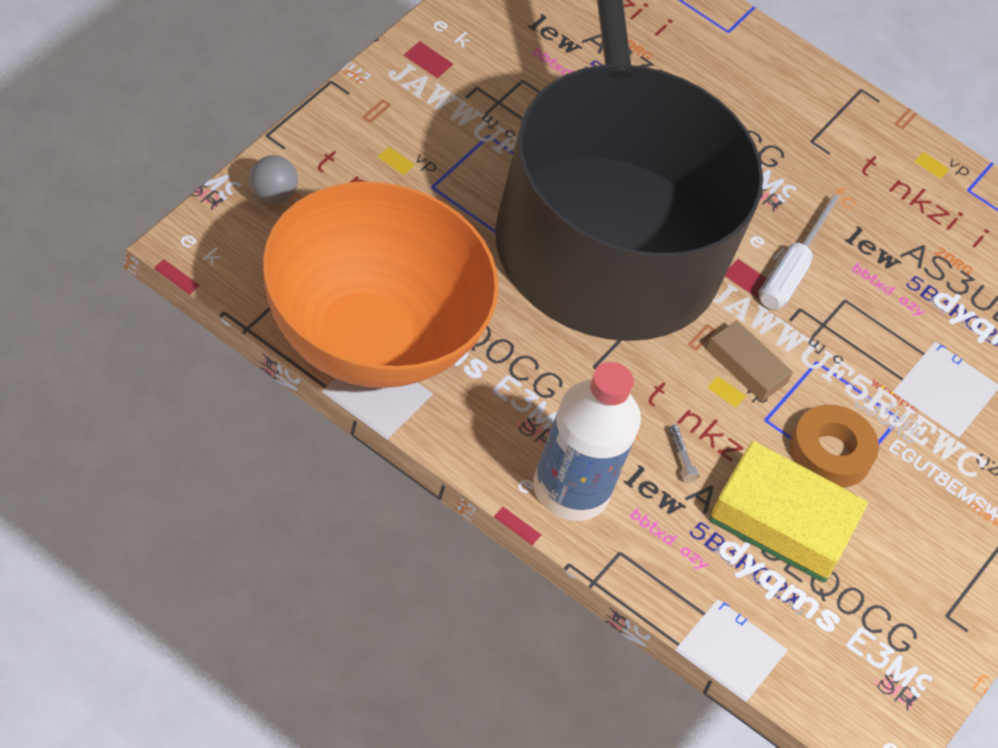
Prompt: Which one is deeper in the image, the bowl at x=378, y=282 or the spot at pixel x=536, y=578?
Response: The spot at pixel x=536, y=578, I'd say.

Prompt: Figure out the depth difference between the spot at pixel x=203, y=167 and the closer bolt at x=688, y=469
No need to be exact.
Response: That's about 0.9 m.

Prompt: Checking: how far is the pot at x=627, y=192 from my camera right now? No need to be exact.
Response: The pot at x=627, y=192 sits about 2.2 m away.

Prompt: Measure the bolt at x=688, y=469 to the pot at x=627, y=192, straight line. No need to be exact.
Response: Approximately 0.3 m.

